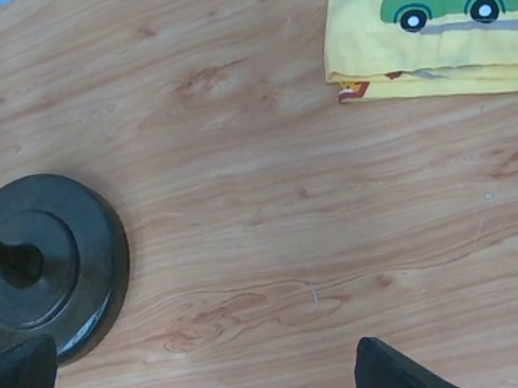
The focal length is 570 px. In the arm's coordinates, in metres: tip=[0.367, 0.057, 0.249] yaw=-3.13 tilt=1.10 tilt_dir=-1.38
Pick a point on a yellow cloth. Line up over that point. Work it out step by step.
Yellow cloth: at (486, 13)
Where the gripper would land: (338, 379)
Error right in the picture ≈ 0.109 m
Error up in the picture ≈ 0.232 m
Picture right, in the arm's axes = (cos(yaw), sin(yaw)) = (cos(-3.13), sin(-3.13)) = (-1.000, -0.012)
Picture up, in the arm's axes = (-sin(yaw), cos(yaw)) = (0.012, -1.000)
Move = error right * picture right + error up * picture up = 0.109 * (-1.000, -0.012) + 0.232 * (0.012, -1.000) = (-0.106, -0.233) m
Target = tip + move = (0.367, 0.057) + (-0.106, -0.233) = (0.261, -0.176) m
Length of the move = sqrt((-0.106)^2 + (-0.233)^2) = 0.256 m
Lined up before moving (within 0.02 m)? 0.256 >= 0.02, so no
